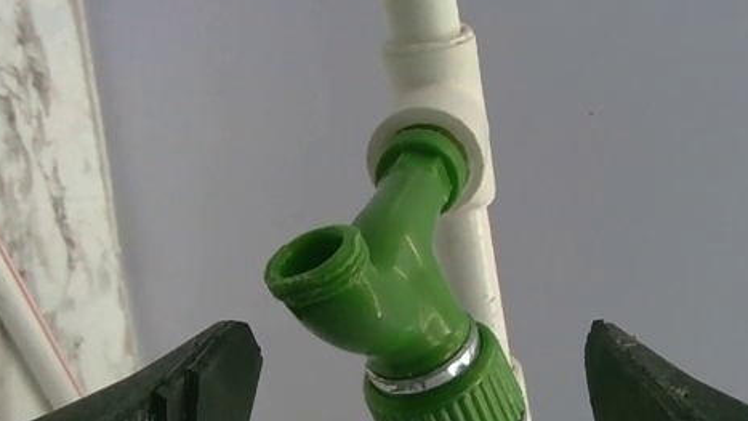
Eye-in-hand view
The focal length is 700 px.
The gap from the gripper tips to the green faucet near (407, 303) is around 0.5 centimeters.
